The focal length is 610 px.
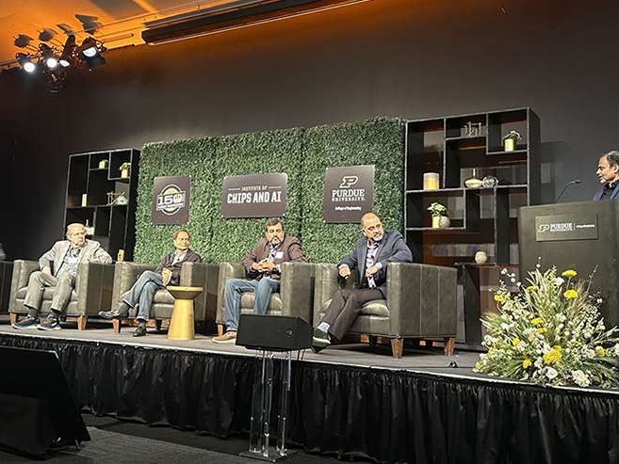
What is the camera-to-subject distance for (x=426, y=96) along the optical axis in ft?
20.0

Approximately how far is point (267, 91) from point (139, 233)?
2.27m

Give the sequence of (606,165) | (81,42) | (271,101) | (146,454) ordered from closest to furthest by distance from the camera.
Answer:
(146,454)
(606,165)
(271,101)
(81,42)

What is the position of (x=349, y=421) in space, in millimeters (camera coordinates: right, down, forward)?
(214, 1021, 3299)

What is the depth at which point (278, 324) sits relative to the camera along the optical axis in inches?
124

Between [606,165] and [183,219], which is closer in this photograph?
[606,165]

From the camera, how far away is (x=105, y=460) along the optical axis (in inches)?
118

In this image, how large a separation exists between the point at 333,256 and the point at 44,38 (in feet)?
15.1

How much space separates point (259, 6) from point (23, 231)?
4.83 metres

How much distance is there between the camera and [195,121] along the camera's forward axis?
755 cm

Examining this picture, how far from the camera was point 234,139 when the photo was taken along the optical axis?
22.6 ft

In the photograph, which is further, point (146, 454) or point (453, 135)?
point (453, 135)

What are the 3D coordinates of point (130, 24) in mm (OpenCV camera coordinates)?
(-2269, -2640, 7815)

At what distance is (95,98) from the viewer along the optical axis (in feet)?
27.6

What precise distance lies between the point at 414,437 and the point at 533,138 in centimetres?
316

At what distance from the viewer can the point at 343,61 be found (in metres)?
6.58

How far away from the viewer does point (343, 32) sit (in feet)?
21.7

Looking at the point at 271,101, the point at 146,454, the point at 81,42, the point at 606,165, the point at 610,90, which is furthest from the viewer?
the point at 81,42

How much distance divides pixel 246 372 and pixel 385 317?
1128 millimetres

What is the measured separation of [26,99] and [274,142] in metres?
4.60

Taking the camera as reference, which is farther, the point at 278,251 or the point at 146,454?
the point at 278,251

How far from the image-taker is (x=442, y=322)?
15.1ft

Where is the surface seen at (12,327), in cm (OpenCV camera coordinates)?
(-272, 87, 567)
